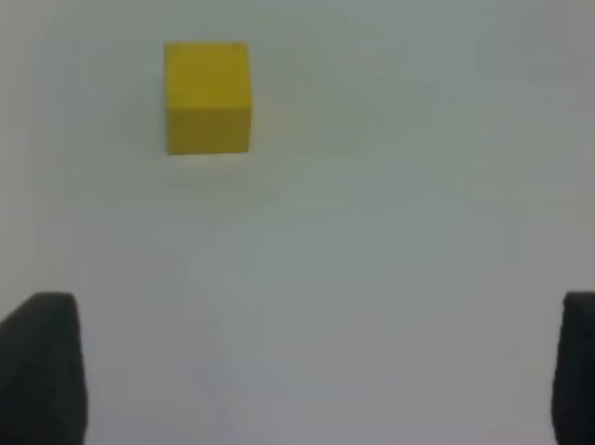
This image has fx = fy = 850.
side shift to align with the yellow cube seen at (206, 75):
left 1.9 inches
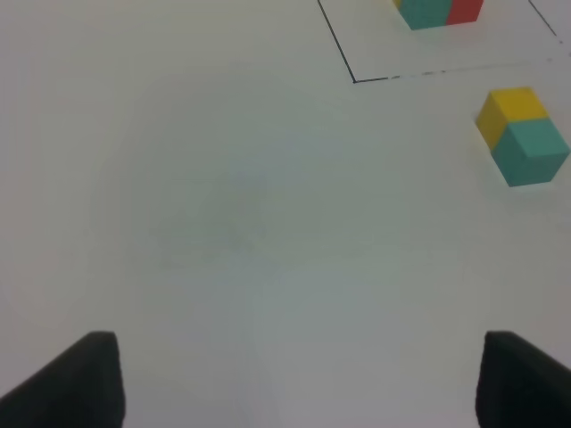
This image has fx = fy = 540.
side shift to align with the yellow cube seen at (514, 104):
right 7.5 inches
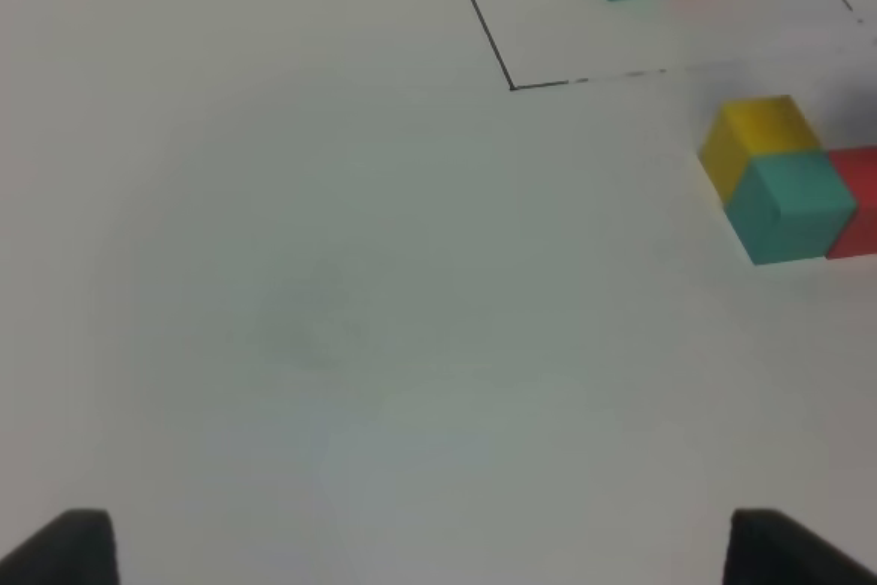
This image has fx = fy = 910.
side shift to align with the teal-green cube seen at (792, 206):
right 7.3 inches
